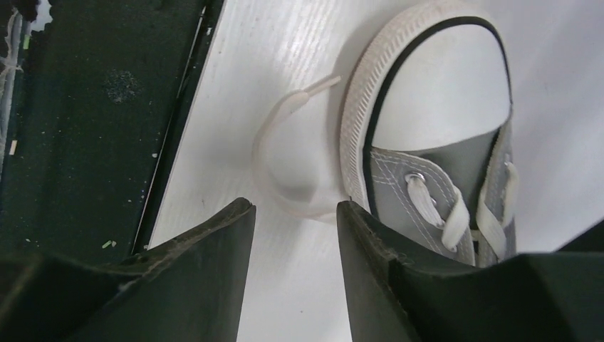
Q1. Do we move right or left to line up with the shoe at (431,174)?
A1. right

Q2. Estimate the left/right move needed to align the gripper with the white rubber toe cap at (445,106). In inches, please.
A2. right by 3.0 inches

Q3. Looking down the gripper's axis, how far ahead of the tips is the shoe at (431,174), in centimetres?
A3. 2.0 centimetres

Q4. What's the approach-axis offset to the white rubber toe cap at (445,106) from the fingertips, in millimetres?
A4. 42 millimetres

